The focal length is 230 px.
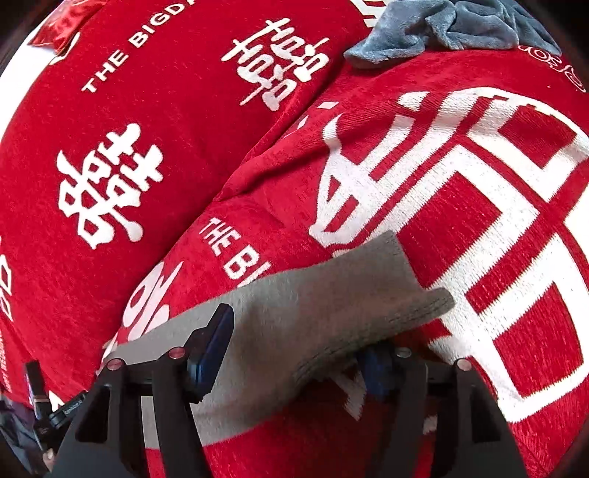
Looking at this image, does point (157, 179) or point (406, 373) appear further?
point (157, 179)

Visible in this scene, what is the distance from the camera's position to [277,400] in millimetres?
98

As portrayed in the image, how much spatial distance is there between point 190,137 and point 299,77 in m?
0.190

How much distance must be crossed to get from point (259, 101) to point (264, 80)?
3.7 centimetres

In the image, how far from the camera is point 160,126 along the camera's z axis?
254 mm

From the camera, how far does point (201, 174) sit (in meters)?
0.312

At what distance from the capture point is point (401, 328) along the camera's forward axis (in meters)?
0.083

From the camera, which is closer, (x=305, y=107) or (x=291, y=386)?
(x=291, y=386)

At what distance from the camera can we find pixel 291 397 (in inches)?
3.85

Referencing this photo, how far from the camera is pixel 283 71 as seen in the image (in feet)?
0.888

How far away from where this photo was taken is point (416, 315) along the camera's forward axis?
8.2 centimetres

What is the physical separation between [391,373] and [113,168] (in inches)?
15.21

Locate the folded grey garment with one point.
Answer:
(331,301)

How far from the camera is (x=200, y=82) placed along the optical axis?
0.800ft

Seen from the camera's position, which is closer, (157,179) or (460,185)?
(460,185)

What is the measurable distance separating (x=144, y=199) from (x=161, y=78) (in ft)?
0.623

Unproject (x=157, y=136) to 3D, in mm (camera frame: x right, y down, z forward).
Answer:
(-197, -169, 259)

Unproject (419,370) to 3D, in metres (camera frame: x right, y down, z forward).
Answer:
(0.045, 0.042, 0.063)
